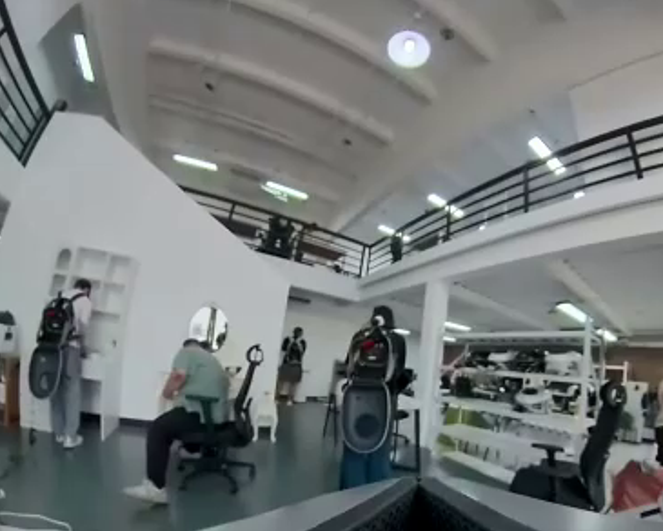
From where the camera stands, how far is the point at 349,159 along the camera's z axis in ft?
21.49

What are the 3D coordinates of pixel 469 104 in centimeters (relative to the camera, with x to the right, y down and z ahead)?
(206.4, -280.0, 410.8)

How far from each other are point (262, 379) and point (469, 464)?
270.1 cm

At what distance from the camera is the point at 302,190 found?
7.34 meters

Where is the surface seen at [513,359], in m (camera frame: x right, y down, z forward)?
(1.784, 0.867, 2.210)

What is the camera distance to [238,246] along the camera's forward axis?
3583 mm

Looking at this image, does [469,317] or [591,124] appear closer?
[591,124]

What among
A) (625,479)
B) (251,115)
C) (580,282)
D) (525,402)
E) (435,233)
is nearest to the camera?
(625,479)

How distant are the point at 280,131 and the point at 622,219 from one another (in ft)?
20.12

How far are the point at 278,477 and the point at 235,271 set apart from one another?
2.38 metres

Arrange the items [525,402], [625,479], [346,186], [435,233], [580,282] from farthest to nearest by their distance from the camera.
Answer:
1. [346,186]
2. [435,233]
3. [580,282]
4. [525,402]
5. [625,479]

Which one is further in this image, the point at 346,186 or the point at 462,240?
the point at 346,186

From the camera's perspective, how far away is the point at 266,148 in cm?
660.8

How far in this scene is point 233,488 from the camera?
167.5 cm

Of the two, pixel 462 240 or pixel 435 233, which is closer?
pixel 462 240

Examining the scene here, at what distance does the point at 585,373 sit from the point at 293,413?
407.7 centimetres

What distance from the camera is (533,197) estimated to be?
108.62 inches

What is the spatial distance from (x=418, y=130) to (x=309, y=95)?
2105 millimetres

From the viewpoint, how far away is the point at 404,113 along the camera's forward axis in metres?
5.28

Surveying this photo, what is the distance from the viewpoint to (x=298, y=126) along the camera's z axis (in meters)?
5.92

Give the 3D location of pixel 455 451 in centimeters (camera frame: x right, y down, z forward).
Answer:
(148.9, 233.4, 268.2)

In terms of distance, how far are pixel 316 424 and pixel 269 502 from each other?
2.17m

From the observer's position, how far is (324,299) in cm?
557.6
